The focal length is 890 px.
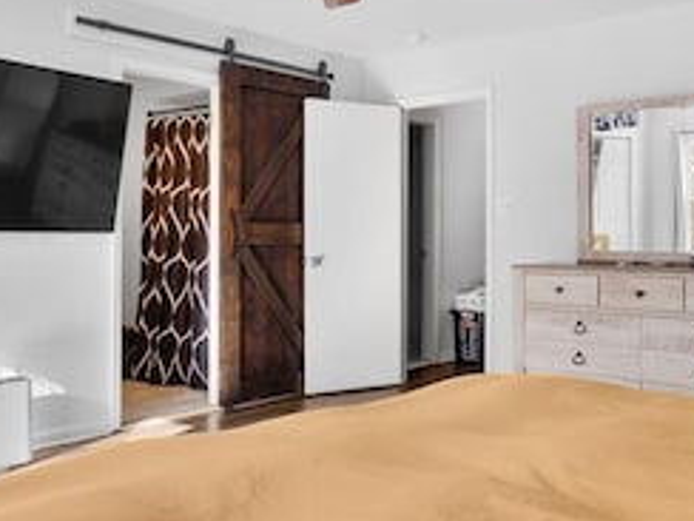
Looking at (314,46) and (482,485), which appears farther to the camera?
(314,46)

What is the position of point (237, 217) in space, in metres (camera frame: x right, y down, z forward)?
(-0.66, -0.26, 5.44)

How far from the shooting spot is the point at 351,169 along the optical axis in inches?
234

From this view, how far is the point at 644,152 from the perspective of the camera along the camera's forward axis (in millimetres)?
4878

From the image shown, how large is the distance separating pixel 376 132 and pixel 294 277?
1.15 meters

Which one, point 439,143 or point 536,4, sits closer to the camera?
point 536,4

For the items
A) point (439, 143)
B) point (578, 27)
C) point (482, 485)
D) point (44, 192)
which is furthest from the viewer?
point (439, 143)

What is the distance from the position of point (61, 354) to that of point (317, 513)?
3.45m

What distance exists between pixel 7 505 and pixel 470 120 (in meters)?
6.09

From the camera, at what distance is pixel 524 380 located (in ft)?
7.13

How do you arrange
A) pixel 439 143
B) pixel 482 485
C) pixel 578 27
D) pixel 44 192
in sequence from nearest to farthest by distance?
pixel 482 485
pixel 44 192
pixel 578 27
pixel 439 143

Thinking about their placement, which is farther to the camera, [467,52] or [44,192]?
[467,52]

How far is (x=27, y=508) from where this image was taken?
1327mm

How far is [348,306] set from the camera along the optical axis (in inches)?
234

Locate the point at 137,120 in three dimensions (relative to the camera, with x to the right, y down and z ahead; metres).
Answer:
(-1.60, -1.08, 6.92)

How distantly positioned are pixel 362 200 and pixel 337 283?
23.0 inches

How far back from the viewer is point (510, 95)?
18.1 feet

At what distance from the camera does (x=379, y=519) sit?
1329 millimetres

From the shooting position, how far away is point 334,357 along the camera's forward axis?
5.88m

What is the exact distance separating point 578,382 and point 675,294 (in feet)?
7.82

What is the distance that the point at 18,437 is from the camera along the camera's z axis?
13.4ft

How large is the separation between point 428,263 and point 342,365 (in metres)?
1.67

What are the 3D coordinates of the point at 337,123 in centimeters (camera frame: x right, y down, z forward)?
(-6, -90, 587)
